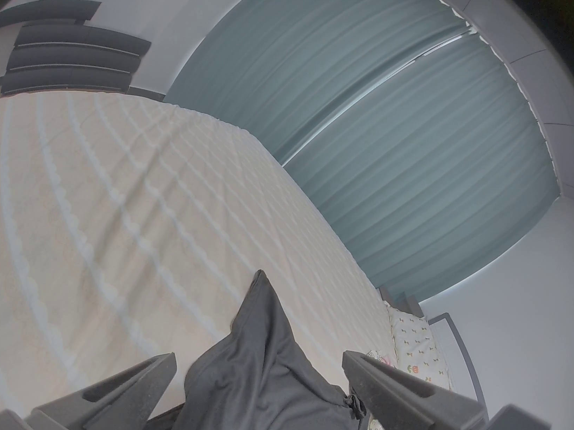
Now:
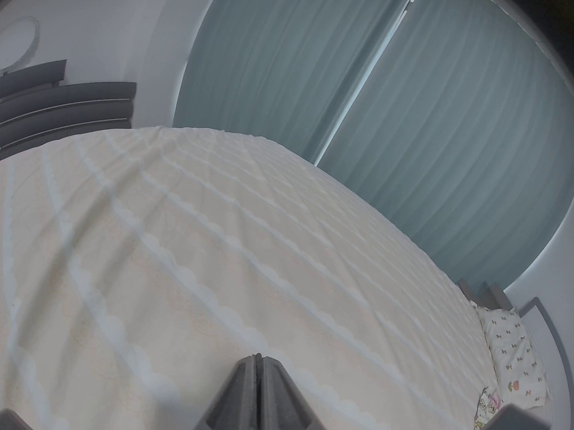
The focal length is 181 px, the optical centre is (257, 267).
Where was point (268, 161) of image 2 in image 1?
[246, 154]
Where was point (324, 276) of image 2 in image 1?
[262, 228]
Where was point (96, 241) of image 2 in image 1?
[156, 176]
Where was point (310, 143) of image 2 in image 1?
[286, 144]
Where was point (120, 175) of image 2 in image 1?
[158, 141]
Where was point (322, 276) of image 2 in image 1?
[261, 228]
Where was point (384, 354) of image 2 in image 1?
[288, 273]
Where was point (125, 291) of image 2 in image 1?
[174, 202]
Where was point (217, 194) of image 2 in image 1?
[213, 171]
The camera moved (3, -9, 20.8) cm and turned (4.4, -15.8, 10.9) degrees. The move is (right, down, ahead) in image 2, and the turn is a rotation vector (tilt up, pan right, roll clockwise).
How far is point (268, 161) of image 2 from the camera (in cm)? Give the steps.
In image 1: (246, 154)
Lens distortion: too large to triangulate
Depth ≈ 54.1 cm
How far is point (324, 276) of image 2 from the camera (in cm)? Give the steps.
In image 1: (262, 228)
Lens distortion: small
With the camera's turn undone = (262, 228) rotated by (-4.4, 15.8, -10.9) degrees = (306, 236)
Disparity in y = 236 − 276 = -40 px
Pixels from centre = 236 − 267 = -31 px
Depth = (focal length × move down − pixels from centre × move ahead) ÷ disparity = (181 × (-9) − (-31) × 20.8) ÷ (-40) = (-1629 − (-644.8)) ÷ (-40) = -984.2 ÷ (-40) = 24.6 cm
